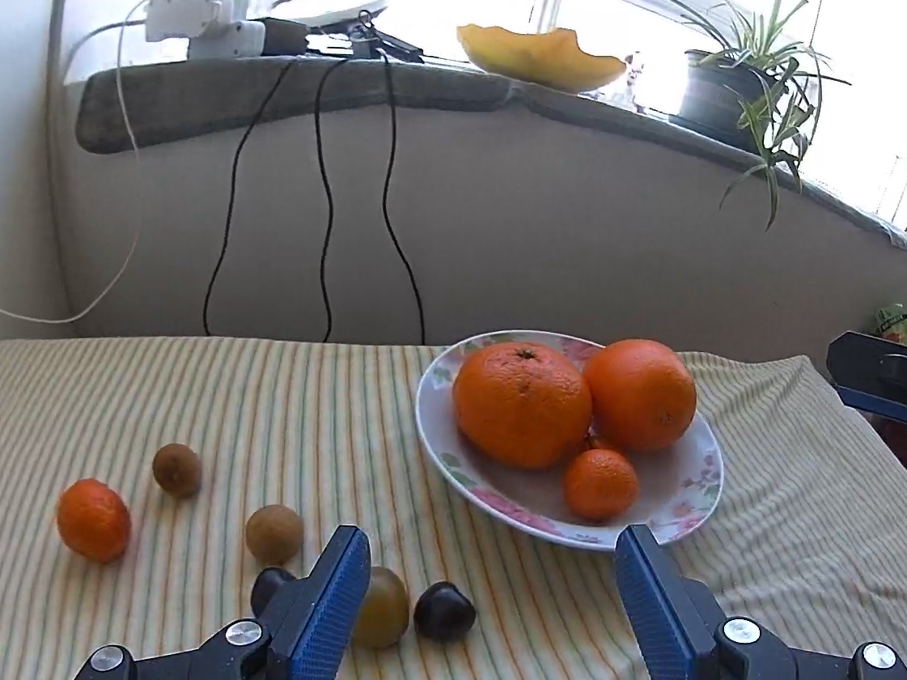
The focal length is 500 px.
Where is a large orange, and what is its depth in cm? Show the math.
Location: (523, 402)
Opposite edges: (454, 405), (591, 405)
Apparent size = 591 - 454 = 137 px
Physical size ≈ 7.0 cm
Depth = focal length · physical size / apparent size = 500 · 7.0 / 137 = 25.5 cm
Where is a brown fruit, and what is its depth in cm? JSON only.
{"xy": [276, 530], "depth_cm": 19.3}
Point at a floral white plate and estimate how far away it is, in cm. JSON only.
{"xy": [680, 482], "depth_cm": 26.6}
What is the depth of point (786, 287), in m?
0.620
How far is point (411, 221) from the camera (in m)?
0.453
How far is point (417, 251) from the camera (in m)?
0.477
